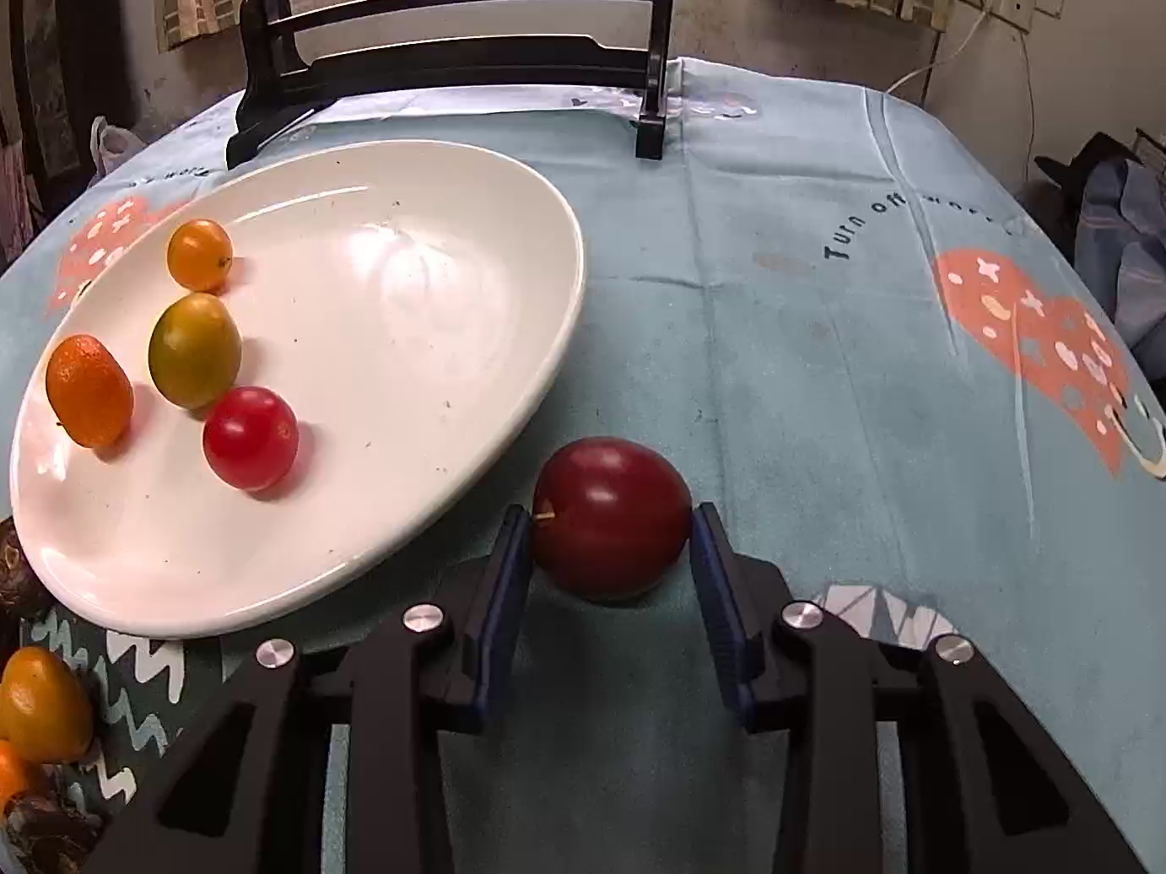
Input: Looking at the dark red plum at [612, 516], how wide is it? Tell me briefly.
Output: 3.6 cm, roughly.
Input: Need depth of the dark red plum at [612, 516] from the camera. Answer in a sentence.
Output: The depth is 10.9 cm.
Input: Report the depth value at the red cherry tomato at [250, 438]. Tell me briefly.
Output: Maybe 11.5 cm.
